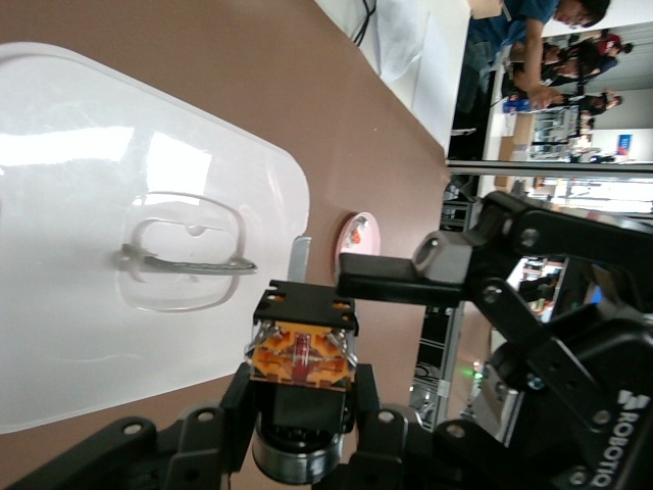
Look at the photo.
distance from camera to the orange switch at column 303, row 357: 4.9 in.
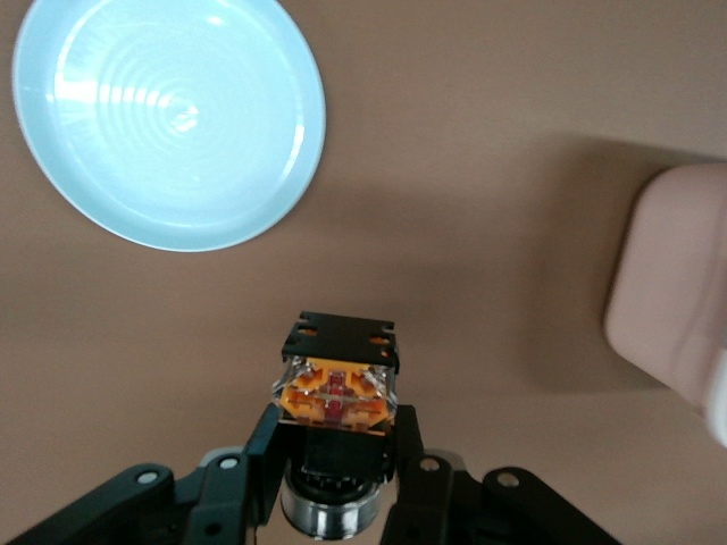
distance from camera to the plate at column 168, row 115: 11.5 in.
